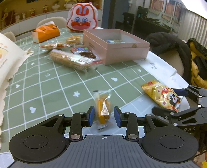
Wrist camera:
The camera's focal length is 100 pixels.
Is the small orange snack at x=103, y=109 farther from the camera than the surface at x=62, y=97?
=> nope
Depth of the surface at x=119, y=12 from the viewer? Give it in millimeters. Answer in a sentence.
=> The camera sees the surface at x=119, y=12 at a depth of 2269 mm.
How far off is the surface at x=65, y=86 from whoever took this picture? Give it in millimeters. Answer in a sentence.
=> In this image, the depth of the surface at x=65, y=86 is roughly 207 mm.
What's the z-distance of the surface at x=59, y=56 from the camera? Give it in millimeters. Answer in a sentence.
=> From where the picture was taken, the surface at x=59, y=56 is about 255 mm away.
